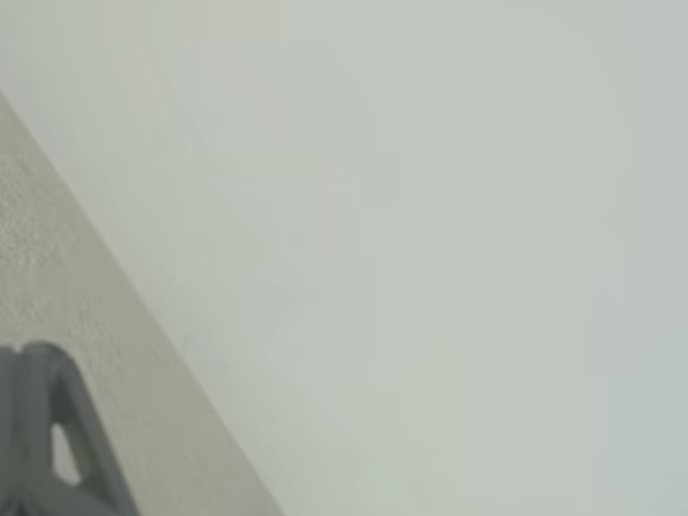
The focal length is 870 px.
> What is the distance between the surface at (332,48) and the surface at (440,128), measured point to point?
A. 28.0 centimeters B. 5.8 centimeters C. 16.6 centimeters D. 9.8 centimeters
D. 9.8 centimeters
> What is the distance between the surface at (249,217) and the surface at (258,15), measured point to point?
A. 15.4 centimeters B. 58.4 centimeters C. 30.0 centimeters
A. 15.4 centimeters
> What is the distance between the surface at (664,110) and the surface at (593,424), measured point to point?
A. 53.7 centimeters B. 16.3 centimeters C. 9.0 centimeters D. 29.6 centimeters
D. 29.6 centimeters
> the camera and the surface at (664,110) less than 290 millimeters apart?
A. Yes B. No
B. No
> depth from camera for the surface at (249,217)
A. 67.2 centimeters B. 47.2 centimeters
A. 67.2 centimeters
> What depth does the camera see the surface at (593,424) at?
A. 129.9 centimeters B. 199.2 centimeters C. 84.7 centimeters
C. 84.7 centimeters
